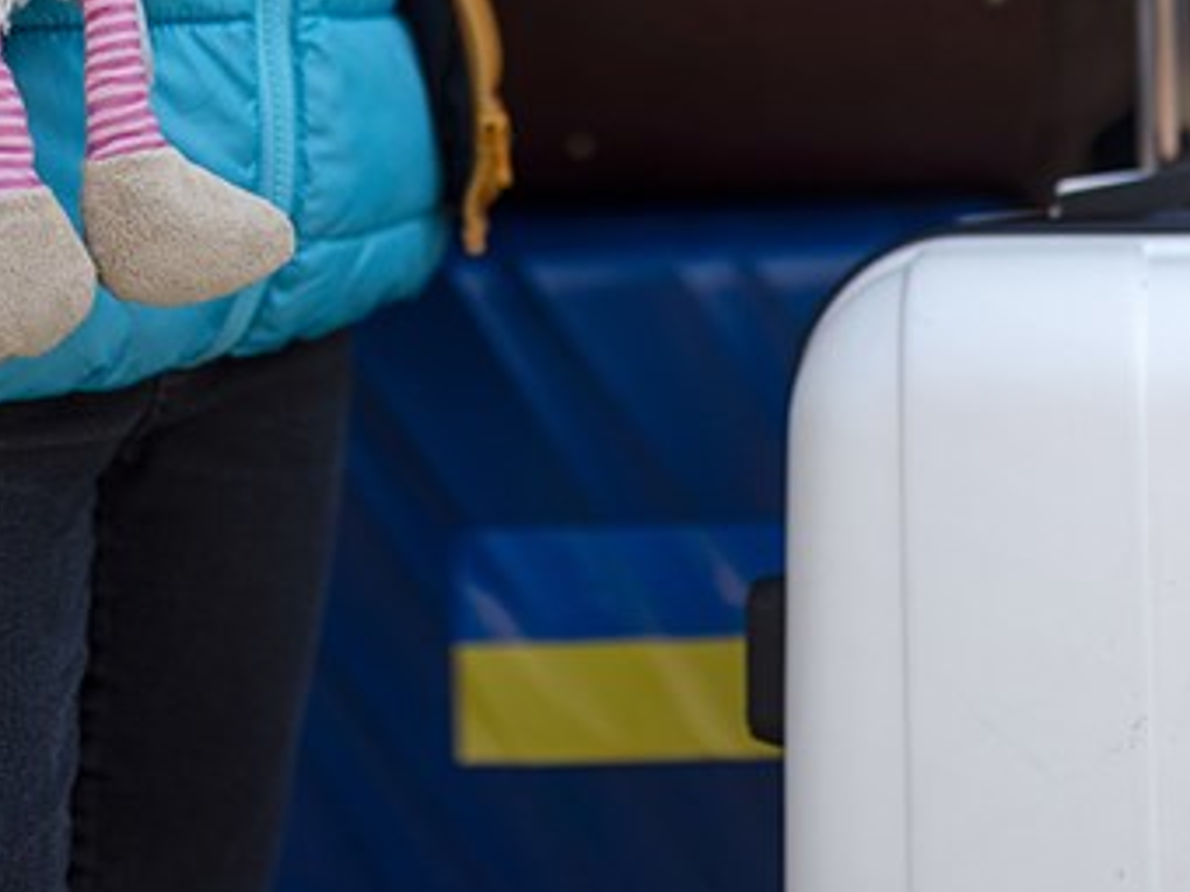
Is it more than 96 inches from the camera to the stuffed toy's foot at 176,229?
No
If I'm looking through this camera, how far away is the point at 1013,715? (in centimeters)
136.8 centimeters
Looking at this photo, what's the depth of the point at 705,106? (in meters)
1.813 meters
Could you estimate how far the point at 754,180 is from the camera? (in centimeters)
184.5 centimeters
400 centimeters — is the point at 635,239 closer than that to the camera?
Yes
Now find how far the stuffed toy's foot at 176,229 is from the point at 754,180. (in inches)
23.9 inches
